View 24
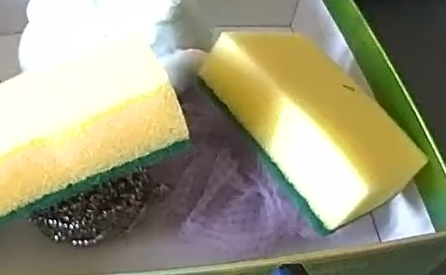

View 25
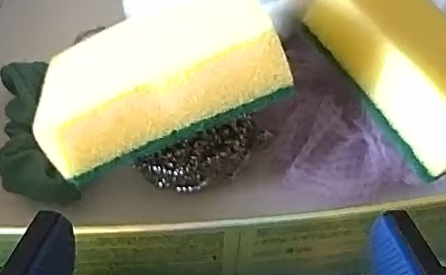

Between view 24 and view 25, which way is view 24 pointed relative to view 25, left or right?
right

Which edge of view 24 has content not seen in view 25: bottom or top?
top

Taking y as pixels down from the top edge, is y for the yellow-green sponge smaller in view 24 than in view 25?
no

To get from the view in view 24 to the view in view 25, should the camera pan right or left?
left

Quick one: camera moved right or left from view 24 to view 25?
left

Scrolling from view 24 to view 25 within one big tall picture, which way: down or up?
down

